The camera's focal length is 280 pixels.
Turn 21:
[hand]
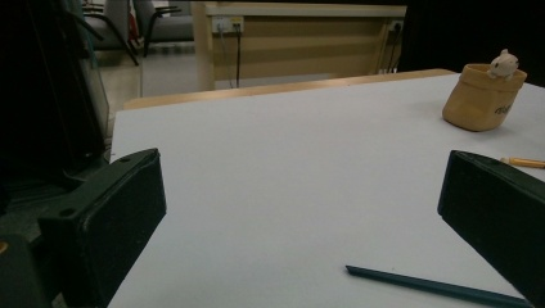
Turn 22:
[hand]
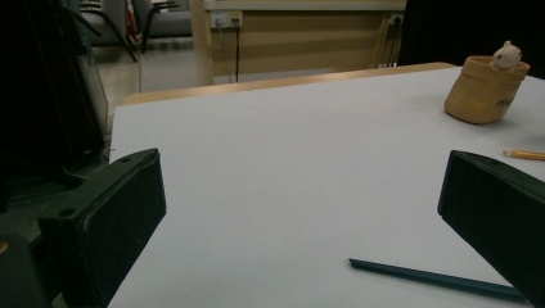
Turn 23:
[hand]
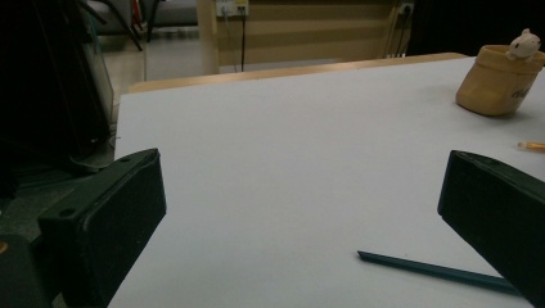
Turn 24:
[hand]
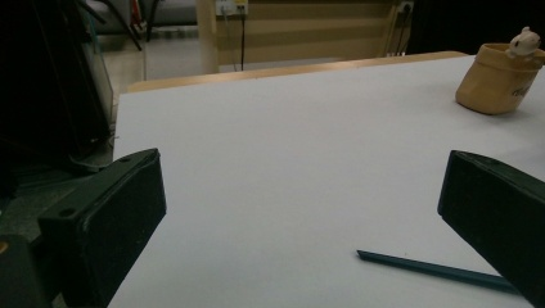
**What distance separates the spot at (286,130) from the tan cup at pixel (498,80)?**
Roughly 10.9 inches

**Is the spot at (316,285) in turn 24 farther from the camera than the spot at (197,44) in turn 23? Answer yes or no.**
No

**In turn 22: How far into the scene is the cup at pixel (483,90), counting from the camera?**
Roughly 14.2 inches

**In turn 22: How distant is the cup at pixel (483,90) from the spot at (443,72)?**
Roughly 10.7 inches

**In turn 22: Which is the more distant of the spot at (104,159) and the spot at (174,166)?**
The spot at (104,159)

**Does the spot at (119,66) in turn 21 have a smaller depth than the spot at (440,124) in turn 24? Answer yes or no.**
No

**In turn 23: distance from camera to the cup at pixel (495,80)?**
Roughly 13.8 inches

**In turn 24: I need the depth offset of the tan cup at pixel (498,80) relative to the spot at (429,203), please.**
Roughly 4.7 inches

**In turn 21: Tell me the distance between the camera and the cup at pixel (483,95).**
Roughly 14.3 inches

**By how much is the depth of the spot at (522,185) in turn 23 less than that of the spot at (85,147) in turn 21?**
49.1 inches

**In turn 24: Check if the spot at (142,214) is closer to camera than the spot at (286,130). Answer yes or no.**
Yes

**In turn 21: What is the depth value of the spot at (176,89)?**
Roughly 94.2 inches

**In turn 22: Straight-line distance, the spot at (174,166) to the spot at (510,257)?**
Roughly 10.1 inches

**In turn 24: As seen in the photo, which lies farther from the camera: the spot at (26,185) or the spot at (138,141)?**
The spot at (26,185)

